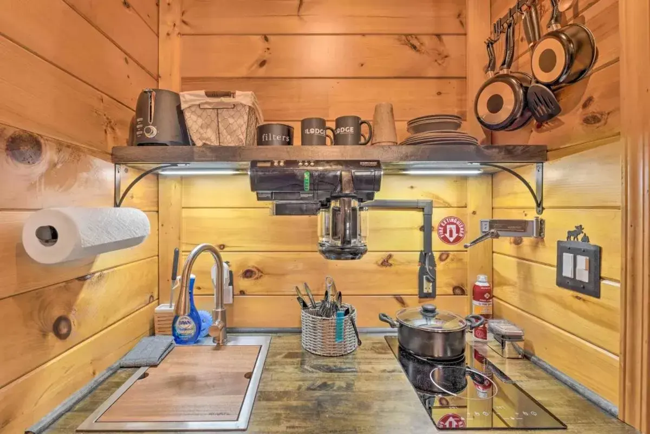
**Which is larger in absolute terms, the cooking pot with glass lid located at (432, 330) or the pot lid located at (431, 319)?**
I'd go with the cooking pot with glass lid.

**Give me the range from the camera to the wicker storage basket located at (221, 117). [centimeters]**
101.5cm from the camera.

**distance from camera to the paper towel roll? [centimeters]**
73.1cm, roughly.

